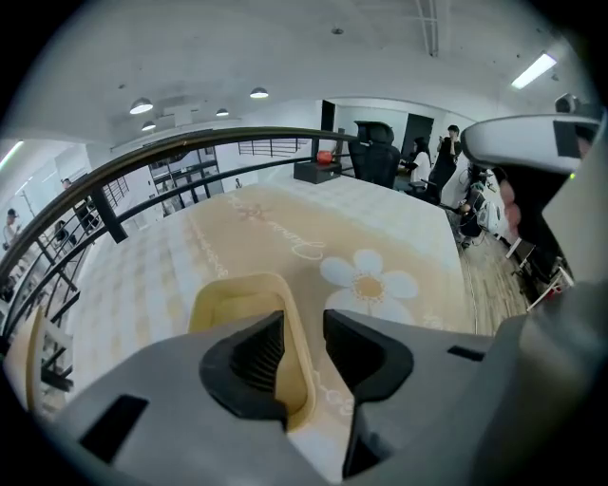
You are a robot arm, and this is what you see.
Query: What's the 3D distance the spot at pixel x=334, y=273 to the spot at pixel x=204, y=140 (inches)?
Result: 30.8in
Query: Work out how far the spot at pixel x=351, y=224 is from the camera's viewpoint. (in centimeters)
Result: 36.5cm
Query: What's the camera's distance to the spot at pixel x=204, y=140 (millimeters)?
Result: 503mm
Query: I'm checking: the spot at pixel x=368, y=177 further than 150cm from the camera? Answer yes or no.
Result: no
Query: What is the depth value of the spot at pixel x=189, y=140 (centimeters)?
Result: 45.2cm
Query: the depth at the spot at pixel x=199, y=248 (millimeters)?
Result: 277mm
